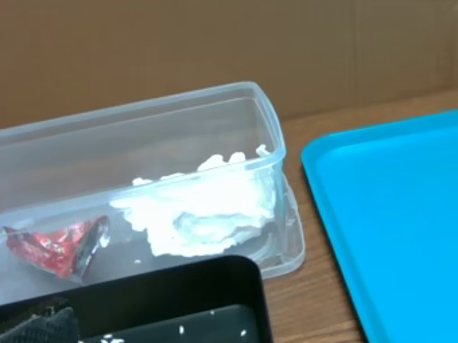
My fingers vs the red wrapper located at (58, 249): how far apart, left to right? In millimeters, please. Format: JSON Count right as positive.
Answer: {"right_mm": -161}
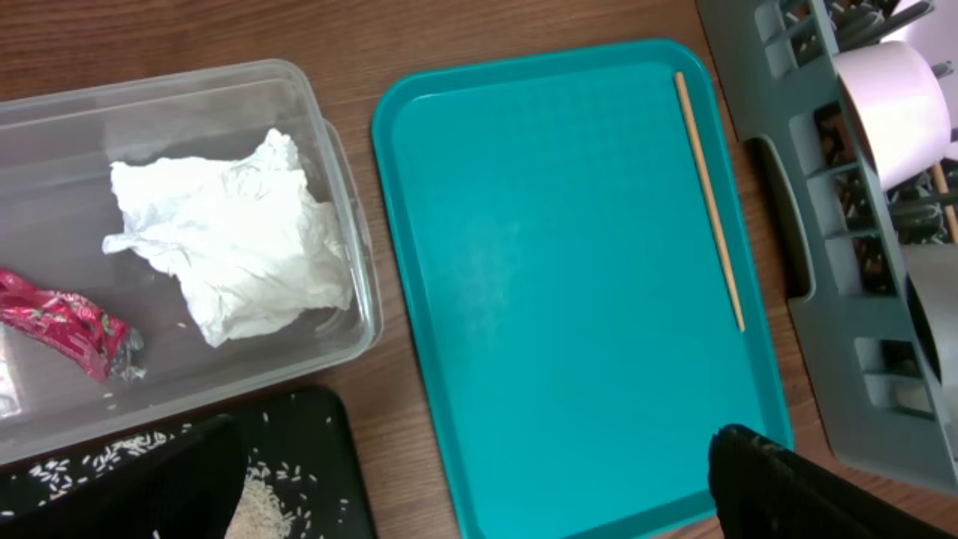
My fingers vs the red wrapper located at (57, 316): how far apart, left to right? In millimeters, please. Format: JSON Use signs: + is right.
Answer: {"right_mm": -283}
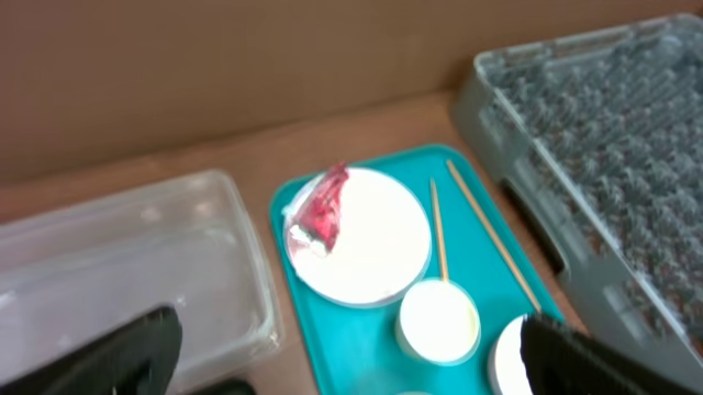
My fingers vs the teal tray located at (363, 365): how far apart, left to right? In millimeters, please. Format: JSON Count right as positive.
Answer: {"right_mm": 12}
